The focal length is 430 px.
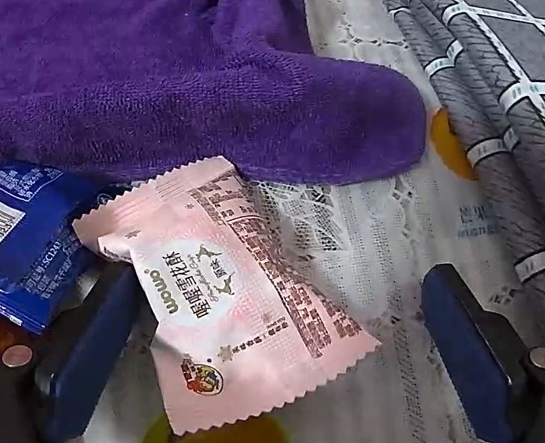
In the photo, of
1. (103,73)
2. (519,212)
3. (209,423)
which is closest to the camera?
(209,423)

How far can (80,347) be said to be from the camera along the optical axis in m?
0.078

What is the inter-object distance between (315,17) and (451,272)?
0.457 ft

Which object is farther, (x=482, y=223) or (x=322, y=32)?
(x=322, y=32)

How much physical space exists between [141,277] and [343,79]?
7.9 centimetres

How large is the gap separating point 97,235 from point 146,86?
0.142 ft

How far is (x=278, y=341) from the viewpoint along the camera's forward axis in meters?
0.099

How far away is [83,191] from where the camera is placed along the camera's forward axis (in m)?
0.121

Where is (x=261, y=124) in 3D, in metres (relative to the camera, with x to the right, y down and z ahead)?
(-0.003, -0.028, 0.123)

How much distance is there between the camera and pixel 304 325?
10.0 cm

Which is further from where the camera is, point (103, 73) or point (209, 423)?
point (103, 73)

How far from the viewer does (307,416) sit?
105mm

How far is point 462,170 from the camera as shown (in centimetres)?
13.9

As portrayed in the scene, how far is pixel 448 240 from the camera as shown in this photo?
0.419 feet

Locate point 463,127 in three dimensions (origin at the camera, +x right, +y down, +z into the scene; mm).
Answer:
(67, -31, 138)

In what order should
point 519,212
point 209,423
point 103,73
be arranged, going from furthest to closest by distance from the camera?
point 103,73
point 519,212
point 209,423

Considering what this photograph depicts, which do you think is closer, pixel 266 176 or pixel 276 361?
pixel 276 361

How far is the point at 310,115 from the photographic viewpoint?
0.122 meters

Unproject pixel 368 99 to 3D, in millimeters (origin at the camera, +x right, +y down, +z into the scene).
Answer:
(29, -37, 126)

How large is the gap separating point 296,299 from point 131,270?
0.137ft

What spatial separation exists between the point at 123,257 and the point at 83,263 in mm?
13

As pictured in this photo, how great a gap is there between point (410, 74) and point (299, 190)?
0.244ft

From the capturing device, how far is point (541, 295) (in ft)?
0.348
